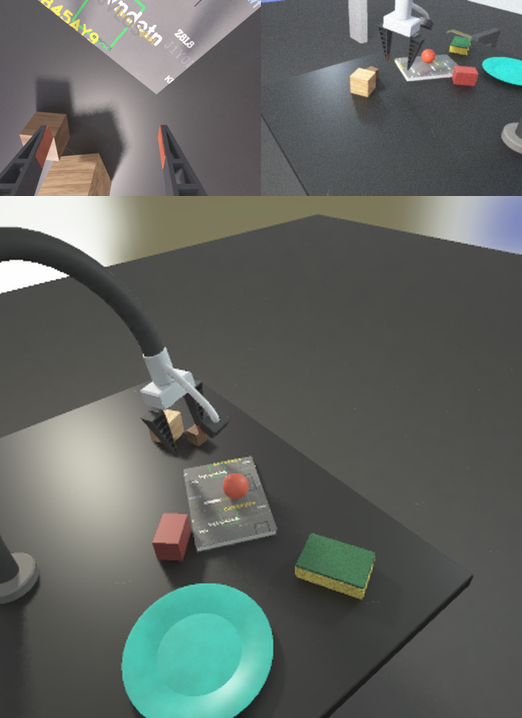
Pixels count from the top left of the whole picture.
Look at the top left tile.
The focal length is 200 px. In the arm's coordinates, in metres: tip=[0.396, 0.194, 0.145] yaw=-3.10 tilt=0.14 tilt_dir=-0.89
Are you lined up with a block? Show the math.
Block: at (77, 177)
Spot straight below the gripper: (115, 89)
Offset right in the image ≈ -0.040 m
Offset up in the image ≈ -0.091 m
Image right, in the arm's axes = (cos(yaw), sin(yaw)) = (cos(-3.10), sin(-3.10)) = (-0.999, -0.042)
Image up, in the arm's axes = (-sin(yaw), cos(yaw)) = (0.042, -0.999)
Move = offset right × image right + offset up × image up = -0.040 × (-0.999, -0.042) + (-0.091) × (0.042, -0.999) = (0.036, 0.093) m
New position = tip + move = (0.396, 0.194) + (0.036, 0.093) = (0.432, 0.287) m
Length of the move = √(0.036² + 0.093²) = 0.100 m
Lined up (within 0.02 m)? 0.100 ≥ 0.02, so no
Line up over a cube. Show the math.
Cube: at (56, 129)
Spot straight below the gripper: (115, 89)
Offset right in the image ≈ -0.052 m
Offset up in the image ≈ -0.032 m
Image right, in the arm's axes = (cos(yaw), sin(yaw)) = (cos(-3.10), sin(-3.10)) = (-0.999, -0.042)
Image up, in the arm's axes = (-sin(yaw), cos(yaw)) = (0.042, -0.999)
Move = offset right × image right + offset up × image up = -0.052 × (-0.999, -0.042) + (-0.032) × (0.042, -0.999) = (0.051, 0.034) m
New position = tip + move = (0.396, 0.194) + (0.051, 0.034) = (0.447, 0.228) m
Length of the move = √(0.051² + 0.034²) = 0.061 m
Lined up already (within 0.02 m)? 0.061 ≥ 0.02, so no
